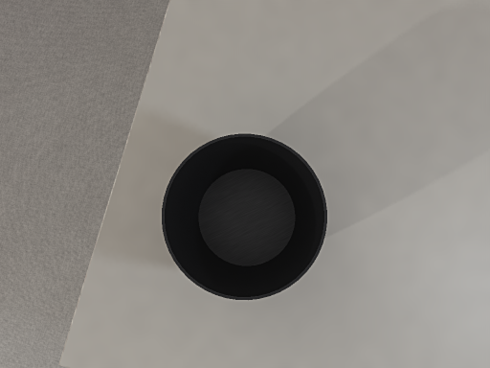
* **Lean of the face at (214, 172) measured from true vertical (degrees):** 16
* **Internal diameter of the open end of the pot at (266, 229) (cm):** 13.3
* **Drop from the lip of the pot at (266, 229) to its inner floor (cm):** 10.9
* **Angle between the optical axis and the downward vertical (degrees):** 5
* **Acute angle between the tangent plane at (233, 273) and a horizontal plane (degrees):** 77
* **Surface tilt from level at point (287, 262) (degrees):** 79
